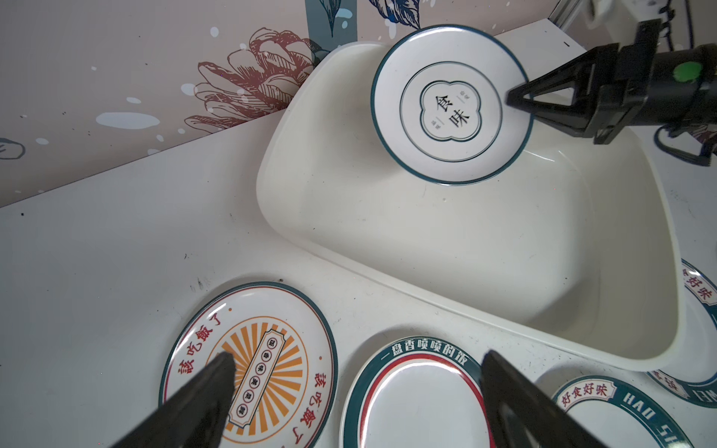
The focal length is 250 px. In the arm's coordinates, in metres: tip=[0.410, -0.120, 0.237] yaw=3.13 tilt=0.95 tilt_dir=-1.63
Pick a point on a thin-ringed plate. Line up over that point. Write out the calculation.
Thin-ringed plate: pixel (262, 322)
Spot straight below the gripper: (343, 361)
Gap right in the picture ≈ -0.095 m
Gap up in the picture ≈ 0.039 m
Picture right, in the arm's axes = (cos(yaw), sin(yaw)) = (cos(3.13), sin(3.13)) = (-1.000, 0.012)
Picture up, in the arm's axes = (-sin(yaw), cos(yaw)) = (-0.012, -1.000)
Move = gap right × picture right + gap up × picture up = -0.095 × (-1.000, 0.012) + 0.039 × (-0.012, -1.000) = (0.095, -0.040) m
Target = tip + move = (0.410, -0.120) + (0.095, -0.040) = (0.505, -0.160) m
Distance to move = √(0.095² + (-0.040)²) = 0.103 m
Lined up before the move (within 0.02 m)? 0.103 ≥ 0.02, so no
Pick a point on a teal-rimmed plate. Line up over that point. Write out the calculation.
Teal-rimmed plate: pixel (449, 129)
Spot straight below the gripper: (343, 361)
Gap right in the picture ≈ 0.115 m
Gap up in the picture ≈ 0.217 m
Picture right, in the arm's axes = (cos(yaw), sin(yaw)) = (cos(3.13), sin(3.13)) = (-1.000, 0.012)
Picture up, in the arm's axes = (-sin(yaw), cos(yaw)) = (-0.012, -1.000)
Move = gap right × picture right + gap up × picture up = 0.115 × (-1.000, 0.012) + 0.217 × (-0.012, -1.000) = (-0.118, -0.216) m
Target = tip + move = (0.410, -0.120) + (-0.118, -0.216) = (0.292, -0.336) m
Distance to move = √((-0.118)² + (-0.216)²) = 0.246 m
Lined up before the move (within 0.02 m)? 0.246 ≥ 0.02, so no
